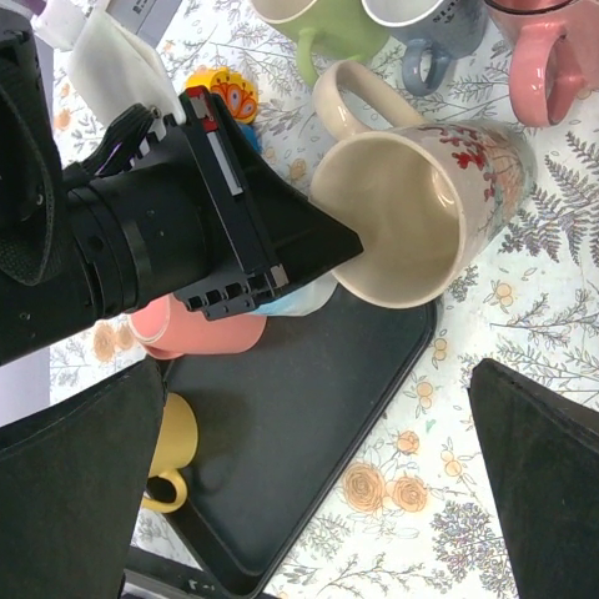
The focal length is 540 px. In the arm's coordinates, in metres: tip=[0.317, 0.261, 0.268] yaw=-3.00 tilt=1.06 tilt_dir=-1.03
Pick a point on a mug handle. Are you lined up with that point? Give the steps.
Mug handle: pixel (347, 74)
Where the gripper would land, going straight down: (539, 349)
Gap right in the image ≈ -0.069 m
Gap up in the image ≈ 0.156 m
Image right, in the arm's axes = (cos(yaw), sin(yaw)) = (cos(-3.00), sin(-3.00)) = (-0.990, -0.141)
Image up, in the arm's axes = (-sin(yaw), cos(yaw)) = (0.141, -0.990)
Move = gap right × image right + gap up × image up = -0.069 × (-0.990, -0.141) + 0.156 × (0.141, -0.990) = (0.090, -0.145) m
New position = tip + move = (0.317, 0.261) + (0.090, -0.145) = (0.407, 0.116) m
Length of the move = √(0.090² + (-0.145)²) = 0.171 m
Lined up (within 0.02 m)? 0.171 ≥ 0.02, so no
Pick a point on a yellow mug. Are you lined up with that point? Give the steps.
Yellow mug: pixel (179, 433)
Where the gripper would land, going straight down: (539, 349)
Gap right in the image ≈ -0.328 m
Gap up in the image ≈ -0.086 m
Image right, in the arm's axes = (cos(yaw), sin(yaw)) = (cos(-3.00), sin(-3.00)) = (-0.990, -0.141)
Image up, in the arm's axes = (-sin(yaw), cos(yaw)) = (0.141, -0.990)
Move = gap right × image right + gap up × image up = -0.328 × (-0.990, -0.141) + (-0.086) × (0.141, -0.990) = (0.313, 0.131) m
New position = tip + move = (0.317, 0.261) + (0.313, 0.131) = (0.630, 0.392) m
Length of the move = √(0.313² + 0.131²) = 0.339 m
Lined up (within 0.02 m)? 0.339 ≥ 0.02, so no
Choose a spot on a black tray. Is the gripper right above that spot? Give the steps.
Black tray: pixel (288, 399)
Where the gripper would land, going straight down: (539, 349)
Gap right in the image ≈ -0.213 m
Gap up in the image ≈ -0.047 m
Image right, in the arm's axes = (cos(yaw), sin(yaw)) = (cos(-3.00), sin(-3.00)) = (-0.990, -0.141)
Image up, in the arm's axes = (-sin(yaw), cos(yaw)) = (0.141, -0.990)
Move = gap right × image right + gap up × image up = -0.213 × (-0.990, -0.141) + (-0.047) × (0.141, -0.990) = (0.204, 0.077) m
New position = tip + move = (0.317, 0.261) + (0.204, 0.077) = (0.521, 0.338) m
Length of the move = √(0.204² + 0.077²) = 0.218 m
Lined up (within 0.02 m)? 0.218 ≥ 0.02, so no
